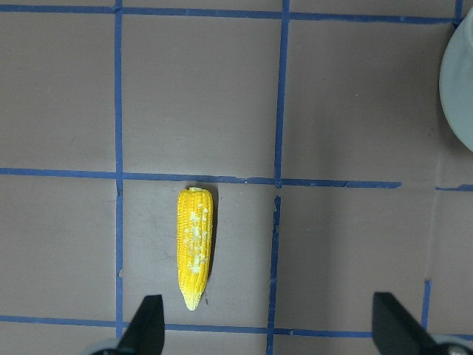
### I need the width of the corn. Round it.
Close to 5 centimetres.

### what depth is the corn at
Round it.
Around 48 centimetres.

### The length of the corn is what? Round it.
I'd put the corn at 18 centimetres.

